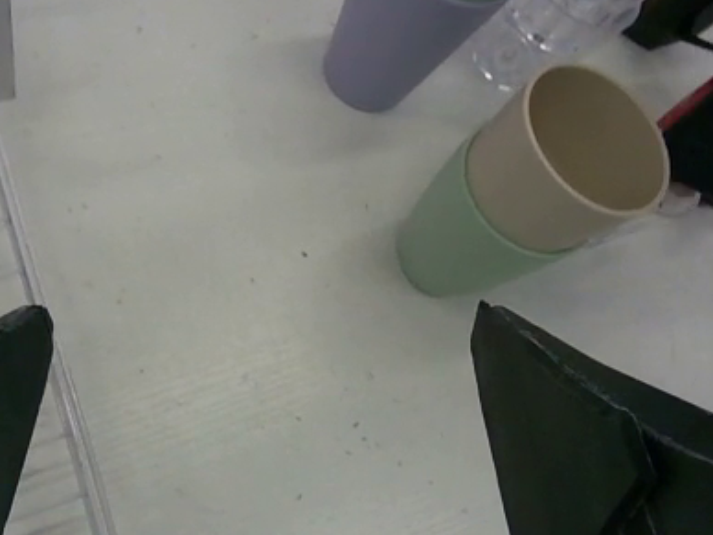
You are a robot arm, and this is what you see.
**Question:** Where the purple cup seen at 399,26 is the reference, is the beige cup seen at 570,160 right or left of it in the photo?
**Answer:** right

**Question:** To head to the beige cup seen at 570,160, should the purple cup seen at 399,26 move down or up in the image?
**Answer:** down

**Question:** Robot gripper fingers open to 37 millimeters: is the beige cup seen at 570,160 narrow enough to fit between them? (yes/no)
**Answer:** no

